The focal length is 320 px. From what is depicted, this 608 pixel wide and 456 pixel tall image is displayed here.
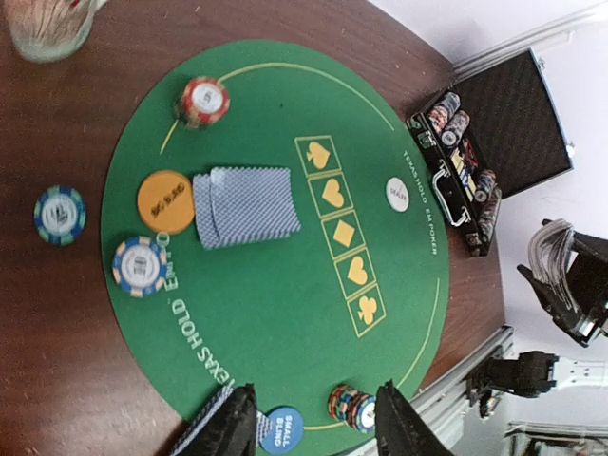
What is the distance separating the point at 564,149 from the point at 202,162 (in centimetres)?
74.1

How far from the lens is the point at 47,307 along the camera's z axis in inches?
6.39

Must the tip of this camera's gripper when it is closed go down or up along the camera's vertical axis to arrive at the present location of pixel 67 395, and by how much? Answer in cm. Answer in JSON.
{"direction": "down", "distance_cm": 5.7}

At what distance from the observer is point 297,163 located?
1.053 feet

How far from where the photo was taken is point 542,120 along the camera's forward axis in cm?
54.3

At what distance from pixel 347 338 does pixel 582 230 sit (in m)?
0.651

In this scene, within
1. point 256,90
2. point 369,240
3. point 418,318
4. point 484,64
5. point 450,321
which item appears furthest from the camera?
point 484,64

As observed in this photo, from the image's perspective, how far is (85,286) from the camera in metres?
0.183

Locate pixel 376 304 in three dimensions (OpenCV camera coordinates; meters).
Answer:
(0.075, 0.078, 0.365)

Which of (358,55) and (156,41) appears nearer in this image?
(156,41)

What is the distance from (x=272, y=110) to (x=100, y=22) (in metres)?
0.199

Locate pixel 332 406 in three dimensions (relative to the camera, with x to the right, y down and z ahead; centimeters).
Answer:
(2.0, 17.0, 29.3)

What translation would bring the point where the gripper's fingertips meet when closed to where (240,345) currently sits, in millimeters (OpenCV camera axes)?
(-61, 37, 157)

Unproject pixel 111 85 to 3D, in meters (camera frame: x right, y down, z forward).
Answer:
(-0.167, -0.126, 0.209)

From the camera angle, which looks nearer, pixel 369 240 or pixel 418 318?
pixel 369 240

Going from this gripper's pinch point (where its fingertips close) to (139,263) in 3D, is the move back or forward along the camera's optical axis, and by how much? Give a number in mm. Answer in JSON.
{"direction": "forward", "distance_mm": 104}

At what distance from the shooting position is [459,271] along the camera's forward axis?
522 millimetres

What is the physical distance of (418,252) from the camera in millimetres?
439

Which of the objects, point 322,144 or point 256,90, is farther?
point 322,144

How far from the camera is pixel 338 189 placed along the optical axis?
35.4 centimetres

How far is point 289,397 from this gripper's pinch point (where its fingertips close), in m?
0.202

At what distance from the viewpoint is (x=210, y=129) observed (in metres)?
0.263

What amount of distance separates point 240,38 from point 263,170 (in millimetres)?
165

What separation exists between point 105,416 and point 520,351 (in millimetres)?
861

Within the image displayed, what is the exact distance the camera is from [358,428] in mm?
275

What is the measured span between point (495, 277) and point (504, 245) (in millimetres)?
100

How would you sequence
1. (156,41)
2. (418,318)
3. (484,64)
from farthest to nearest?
(484,64) > (418,318) > (156,41)
